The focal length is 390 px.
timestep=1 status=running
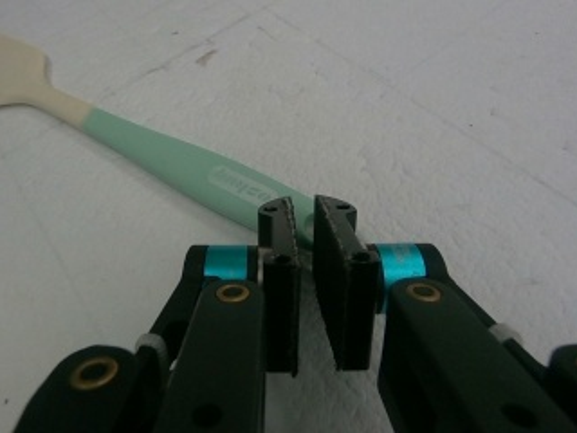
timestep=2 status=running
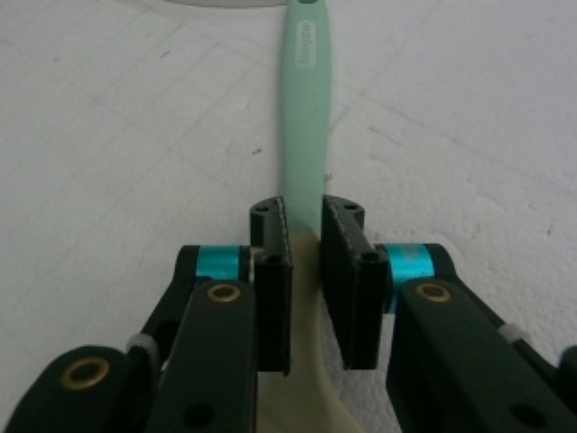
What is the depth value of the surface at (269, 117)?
It's roughly 133 mm from the lens.
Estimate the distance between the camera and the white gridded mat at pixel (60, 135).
Its depth is about 131 mm.
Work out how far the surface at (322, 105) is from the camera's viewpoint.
Maybe 134 mm.
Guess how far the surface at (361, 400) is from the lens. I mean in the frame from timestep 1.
I'd say 92 mm.
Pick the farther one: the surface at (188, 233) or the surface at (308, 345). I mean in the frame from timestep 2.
It would be the surface at (188, 233).
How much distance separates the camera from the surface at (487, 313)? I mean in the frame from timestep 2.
Its depth is about 70 mm.
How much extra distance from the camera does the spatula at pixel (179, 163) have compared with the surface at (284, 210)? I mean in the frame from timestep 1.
38 mm.
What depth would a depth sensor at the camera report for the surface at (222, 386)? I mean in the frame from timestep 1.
47 mm from the camera.
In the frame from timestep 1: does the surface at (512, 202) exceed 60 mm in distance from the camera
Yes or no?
yes
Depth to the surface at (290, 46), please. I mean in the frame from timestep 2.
Somewhere near 146 mm.
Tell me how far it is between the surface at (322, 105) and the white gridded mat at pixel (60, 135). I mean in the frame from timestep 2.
The distance is about 91 mm.
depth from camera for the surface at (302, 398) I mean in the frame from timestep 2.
Approximately 90 mm.
